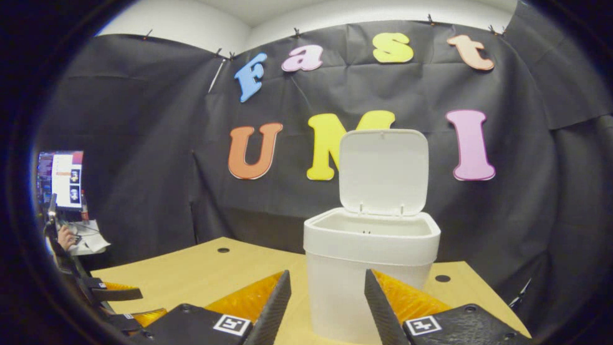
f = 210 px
Which is more close to camera, the spot at x=307, y=251 or the spot at x=279, y=195?
spot at x=307, y=251
From the camera, how far is the spot at x=422, y=264, in cm? Digits only.
19.6
What's the distance from my viewpoint to the spot at x=240, y=229, in cm? Digits only.
90.8
closer to camera: the spot at x=279, y=266 or the spot at x=247, y=249?
spot at x=279, y=266
Say the depth of the spot at x=372, y=229. Measure in cm. Digits only.
38.2
